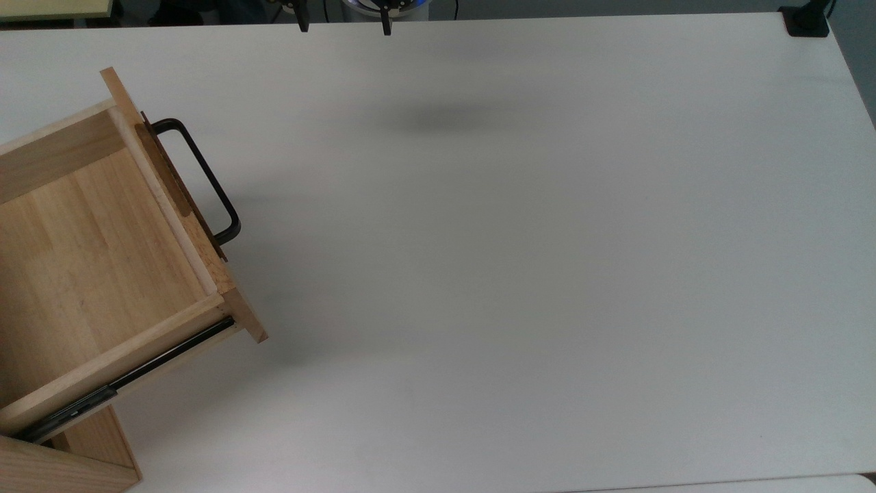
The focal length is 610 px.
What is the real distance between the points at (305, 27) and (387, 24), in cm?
9.2
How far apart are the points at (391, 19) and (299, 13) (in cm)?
9.8
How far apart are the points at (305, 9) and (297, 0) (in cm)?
3.3
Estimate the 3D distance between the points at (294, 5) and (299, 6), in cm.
0.7
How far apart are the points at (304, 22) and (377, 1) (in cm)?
9.4
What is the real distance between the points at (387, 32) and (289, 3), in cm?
10.5
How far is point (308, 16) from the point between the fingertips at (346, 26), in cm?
4.3
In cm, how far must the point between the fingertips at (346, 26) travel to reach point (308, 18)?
4.4
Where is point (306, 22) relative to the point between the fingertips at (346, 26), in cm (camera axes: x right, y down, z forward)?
-4.4, -0.2, -0.6
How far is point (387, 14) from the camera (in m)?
0.644
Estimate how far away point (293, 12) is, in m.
0.655
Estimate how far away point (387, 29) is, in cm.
66.1
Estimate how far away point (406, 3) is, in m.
0.621
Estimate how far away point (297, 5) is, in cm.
64.3
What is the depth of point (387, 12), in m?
0.643
